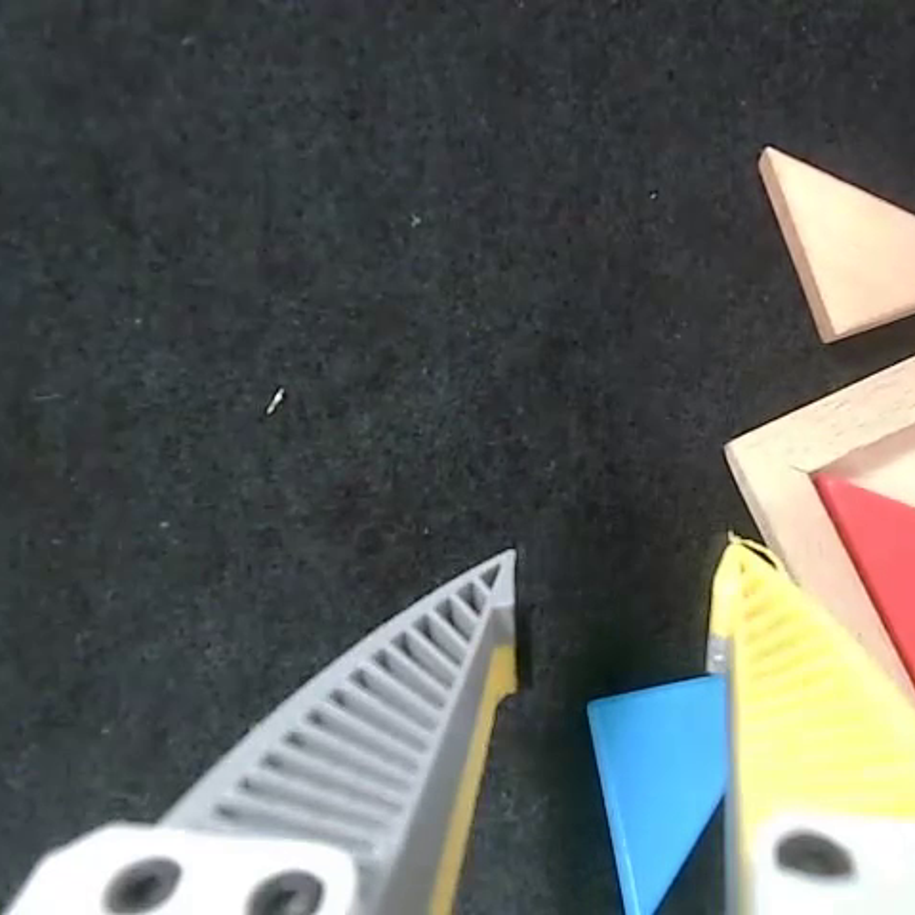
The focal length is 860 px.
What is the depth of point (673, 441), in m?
0.150
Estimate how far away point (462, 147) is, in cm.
15.7
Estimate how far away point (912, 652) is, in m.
0.126
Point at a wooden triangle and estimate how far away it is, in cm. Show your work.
Pixel: (868, 246)
Opposite edges: (830, 342), (895, 207)
Apparent span = sqrt((895 - 830)^2 + (342 - 207)^2) = 150 px
True span: about 2.6 cm
Depth = focal length * true span / apparent span = 860 * 2.6 / 150 = 14.9 cm
